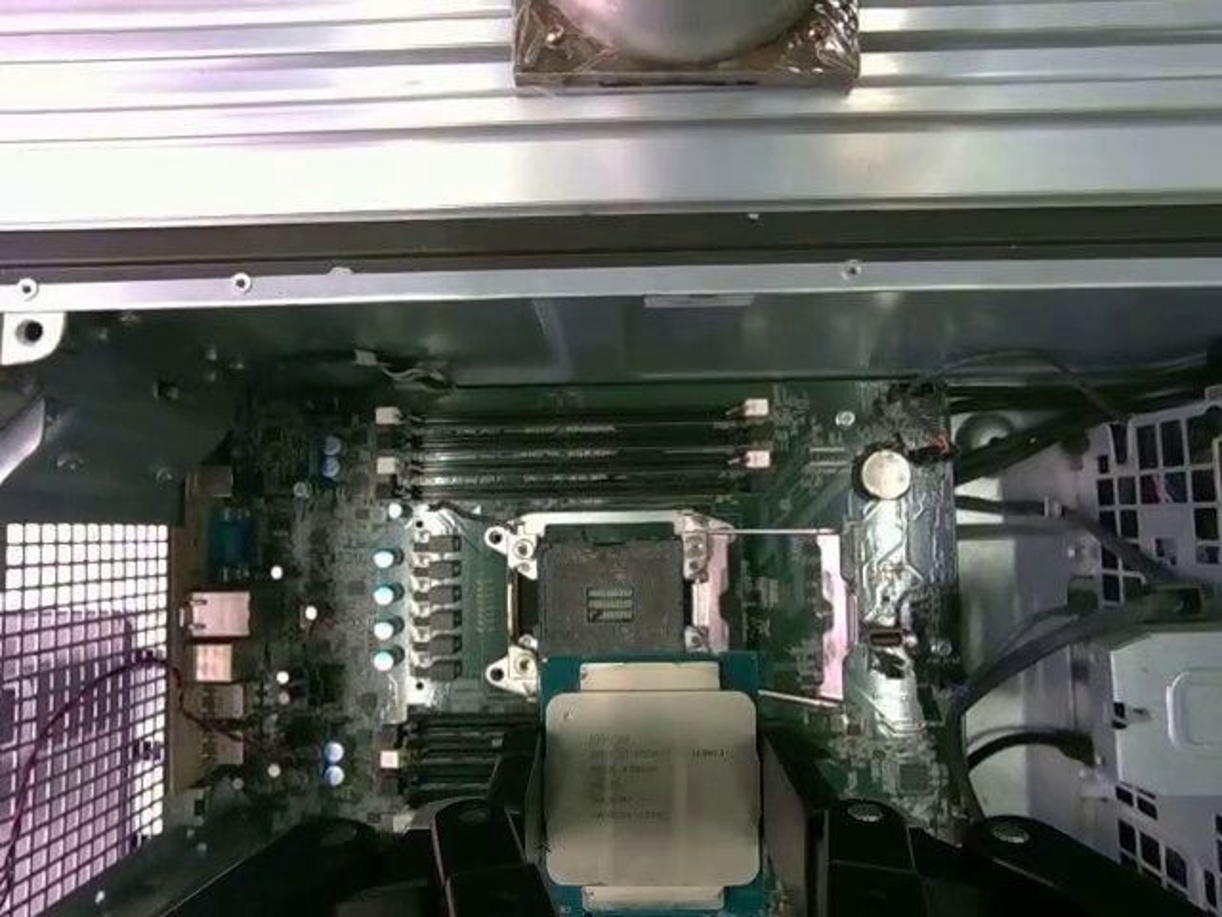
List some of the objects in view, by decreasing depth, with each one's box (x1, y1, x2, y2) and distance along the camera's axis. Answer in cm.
1. black cable: [955, 380, 1205, 485], 32.2 cm
2. black cable: [981, 606, 1085, 667], 32.1 cm
3. green computer motherboard: [199, 382, 962, 831], 31.7 cm
4. black cable: [968, 728, 1094, 770], 31.1 cm
5. silver coin cell battery: [857, 449, 913, 501], 30.8 cm
6. black cable: [907, 350, 1128, 422], 29.7 cm
7. black cable: [955, 495, 1182, 585], 29.6 cm
8. black cable: [949, 361, 1212, 415], 28.3 cm

